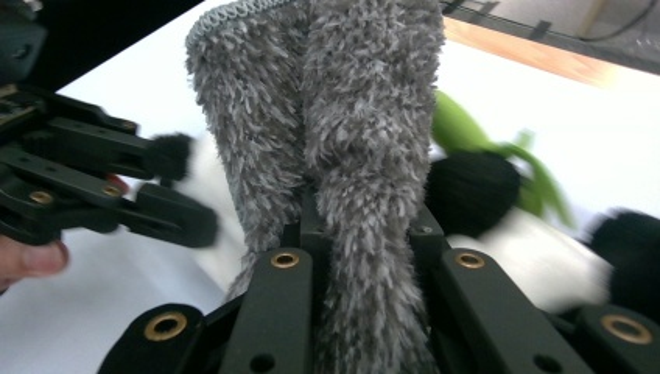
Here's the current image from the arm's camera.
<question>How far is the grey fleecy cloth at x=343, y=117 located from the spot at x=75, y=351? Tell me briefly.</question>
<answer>Approximately 10.0 inches.</answer>
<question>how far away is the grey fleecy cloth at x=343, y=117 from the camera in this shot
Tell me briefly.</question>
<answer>Somewhere near 3.2 inches.</answer>
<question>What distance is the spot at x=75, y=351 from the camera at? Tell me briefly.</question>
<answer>8.8 inches.</answer>
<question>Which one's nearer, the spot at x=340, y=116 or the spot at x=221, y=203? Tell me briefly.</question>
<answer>The nearer one is the spot at x=340, y=116.</answer>
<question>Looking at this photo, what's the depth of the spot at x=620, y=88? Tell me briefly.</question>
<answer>The camera is 12.1 inches from the spot at x=620, y=88.</answer>
